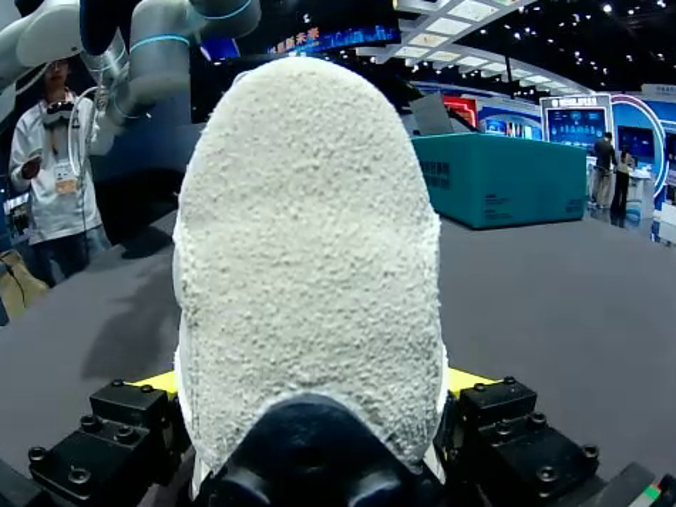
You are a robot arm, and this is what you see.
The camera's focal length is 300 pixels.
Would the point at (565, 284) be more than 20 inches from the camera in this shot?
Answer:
Nope
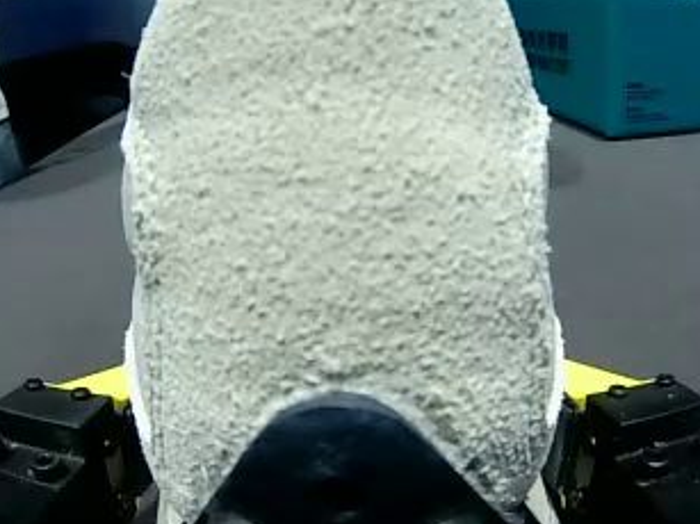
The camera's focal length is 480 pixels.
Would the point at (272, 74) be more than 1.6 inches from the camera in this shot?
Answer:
Yep
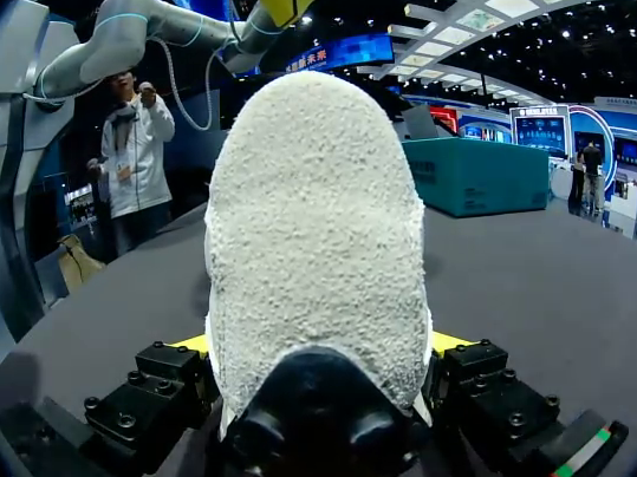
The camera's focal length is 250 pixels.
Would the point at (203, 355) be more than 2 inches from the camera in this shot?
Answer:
Yep
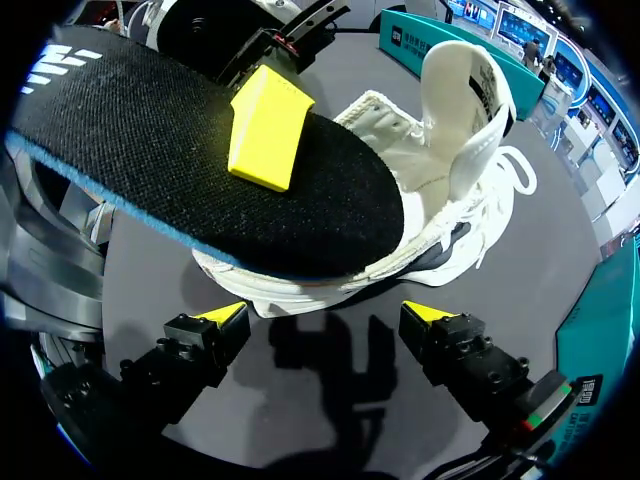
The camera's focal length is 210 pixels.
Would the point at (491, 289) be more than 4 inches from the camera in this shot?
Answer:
Yep
